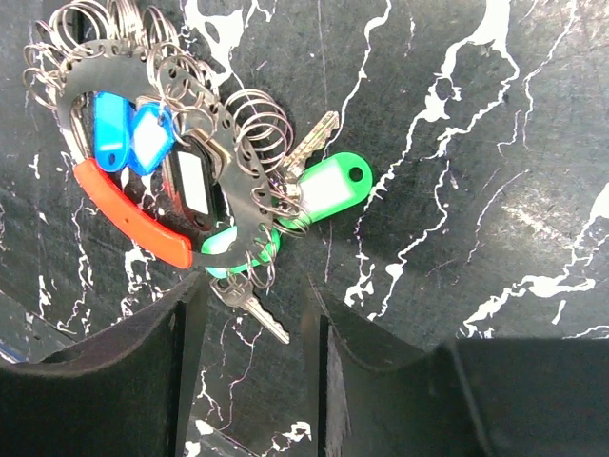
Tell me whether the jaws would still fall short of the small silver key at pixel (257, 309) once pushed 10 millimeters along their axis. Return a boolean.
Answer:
True
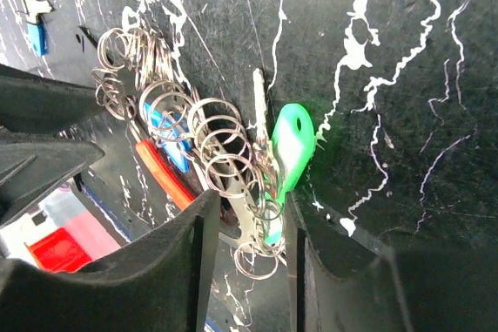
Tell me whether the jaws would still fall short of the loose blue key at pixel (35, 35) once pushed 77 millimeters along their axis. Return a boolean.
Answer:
True
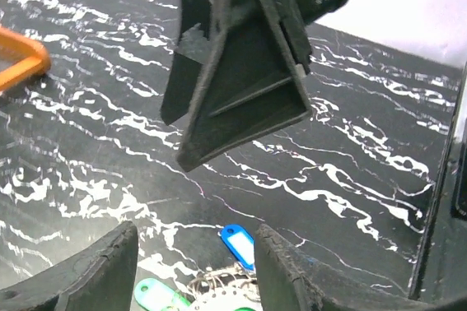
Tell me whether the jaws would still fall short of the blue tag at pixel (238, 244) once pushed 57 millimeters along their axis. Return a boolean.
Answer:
True
